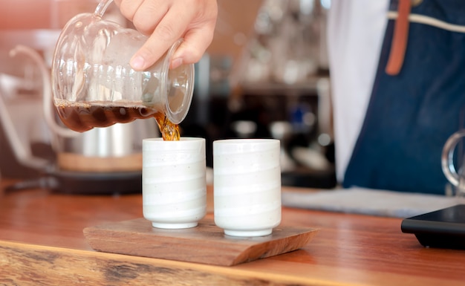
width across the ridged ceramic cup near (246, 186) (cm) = 6.5
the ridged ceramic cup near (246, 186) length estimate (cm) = 9.5
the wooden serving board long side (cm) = 21.9
